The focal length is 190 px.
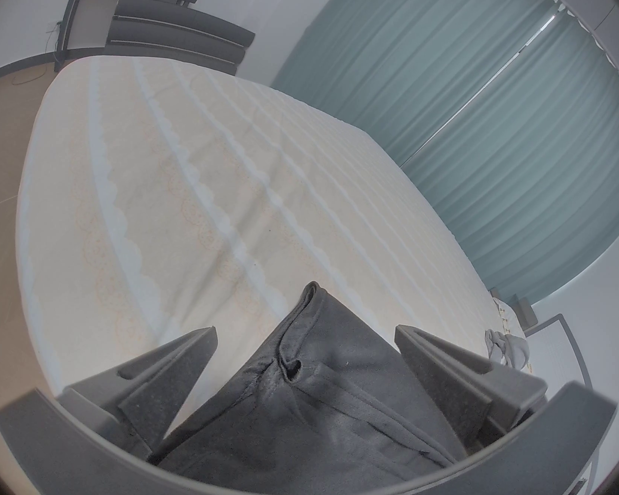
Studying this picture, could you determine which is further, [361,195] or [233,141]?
[361,195]

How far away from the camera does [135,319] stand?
8.3cm

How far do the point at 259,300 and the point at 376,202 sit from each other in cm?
35.5

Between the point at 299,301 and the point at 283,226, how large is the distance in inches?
3.10

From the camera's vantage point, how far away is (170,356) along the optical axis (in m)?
0.058

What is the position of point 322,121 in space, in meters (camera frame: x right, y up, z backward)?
(0.046, 0.434, -0.590)

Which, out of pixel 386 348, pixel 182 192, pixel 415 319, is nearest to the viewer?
pixel 182 192

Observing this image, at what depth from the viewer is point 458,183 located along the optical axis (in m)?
1.186

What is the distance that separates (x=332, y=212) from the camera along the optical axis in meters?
0.271

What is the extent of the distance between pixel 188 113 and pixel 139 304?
244 mm

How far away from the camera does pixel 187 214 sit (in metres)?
0.135

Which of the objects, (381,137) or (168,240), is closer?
(168,240)

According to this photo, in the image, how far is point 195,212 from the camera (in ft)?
0.463

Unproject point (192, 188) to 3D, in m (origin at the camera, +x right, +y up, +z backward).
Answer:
(-0.103, 0.051, -0.150)

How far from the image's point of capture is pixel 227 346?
108 millimetres

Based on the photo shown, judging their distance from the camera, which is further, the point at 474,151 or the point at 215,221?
the point at 474,151

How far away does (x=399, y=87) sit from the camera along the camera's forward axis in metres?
1.138

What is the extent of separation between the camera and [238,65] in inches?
50.87

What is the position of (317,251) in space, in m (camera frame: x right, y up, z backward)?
(0.009, -0.004, -0.209)

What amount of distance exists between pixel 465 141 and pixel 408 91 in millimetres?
577

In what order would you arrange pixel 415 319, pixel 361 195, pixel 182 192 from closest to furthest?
pixel 182 192 → pixel 415 319 → pixel 361 195

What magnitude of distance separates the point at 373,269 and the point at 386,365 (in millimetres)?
130

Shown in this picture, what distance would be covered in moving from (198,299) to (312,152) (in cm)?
33.0
